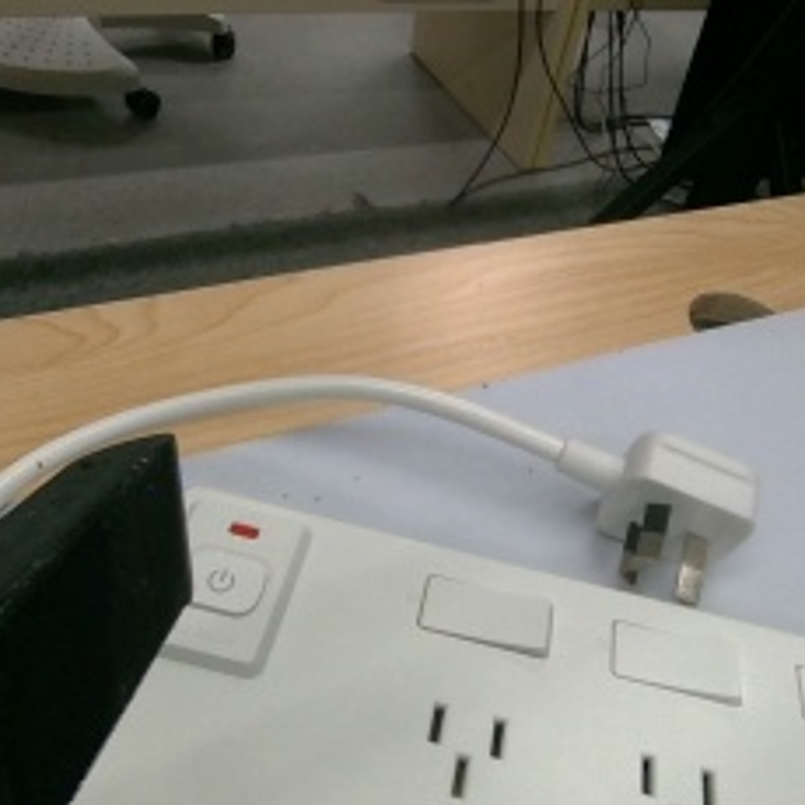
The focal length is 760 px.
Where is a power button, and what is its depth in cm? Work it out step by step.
Position in the image: (225, 572)
Edges: (227, 551), (227, 614)
Span in the image = 614 − 551 = 63 px
Physical span ≈ 1.4 cm
Distance from the camera = focal length × physical span ÷ span in the image = 760 × 1.4 ÷ 63 = 16.9 cm
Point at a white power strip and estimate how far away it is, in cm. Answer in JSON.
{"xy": [407, 691], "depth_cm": 15.8}
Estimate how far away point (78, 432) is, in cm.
20.9
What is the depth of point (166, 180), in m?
1.428
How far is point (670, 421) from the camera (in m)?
0.261
